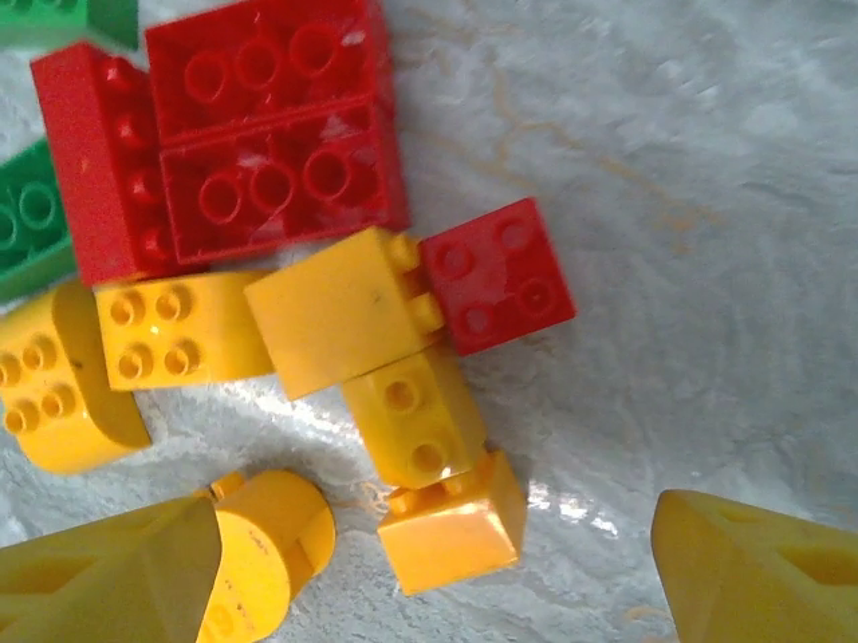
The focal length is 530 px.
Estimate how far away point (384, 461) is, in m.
0.133
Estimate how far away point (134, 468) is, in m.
0.184
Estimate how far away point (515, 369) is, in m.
0.150
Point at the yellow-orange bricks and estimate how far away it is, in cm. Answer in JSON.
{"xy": [355, 328], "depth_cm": 12.6}
